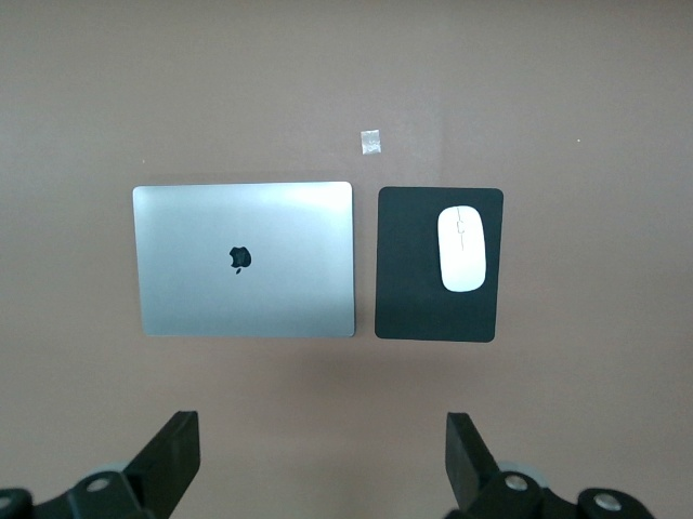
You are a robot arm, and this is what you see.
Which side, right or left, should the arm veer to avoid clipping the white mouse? left
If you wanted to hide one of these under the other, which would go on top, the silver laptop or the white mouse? the silver laptop
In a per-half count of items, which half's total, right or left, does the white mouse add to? right
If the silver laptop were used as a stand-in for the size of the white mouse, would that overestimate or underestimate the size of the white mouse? overestimate
